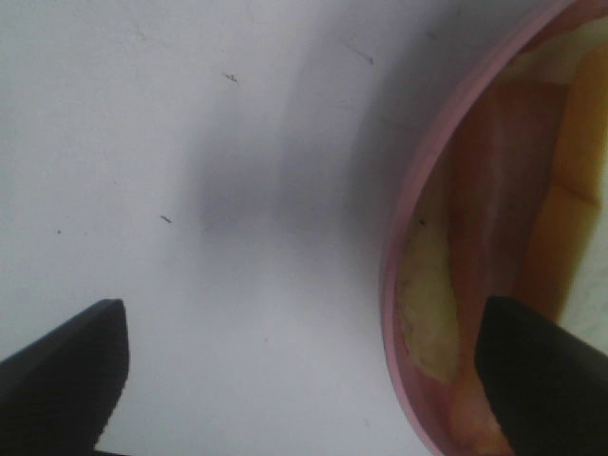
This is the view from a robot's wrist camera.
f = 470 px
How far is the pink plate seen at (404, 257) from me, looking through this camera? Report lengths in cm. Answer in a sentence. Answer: The depth of the pink plate seen at (404, 257) is 16.4 cm.
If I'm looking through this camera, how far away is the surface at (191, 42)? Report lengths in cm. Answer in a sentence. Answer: The depth of the surface at (191, 42) is 15.3 cm.
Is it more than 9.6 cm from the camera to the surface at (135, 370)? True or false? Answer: true
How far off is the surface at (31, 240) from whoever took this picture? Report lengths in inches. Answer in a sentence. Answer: The surface at (31, 240) lies at roughly 6.7 in from the camera.
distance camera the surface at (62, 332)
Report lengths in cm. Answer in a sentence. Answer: From the lens, the surface at (62, 332) is about 9.7 cm away.
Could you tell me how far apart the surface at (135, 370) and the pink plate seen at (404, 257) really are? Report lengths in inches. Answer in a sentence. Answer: The vector from the surface at (135, 370) to the pink plate seen at (404, 257) has a length of 4.6 in.
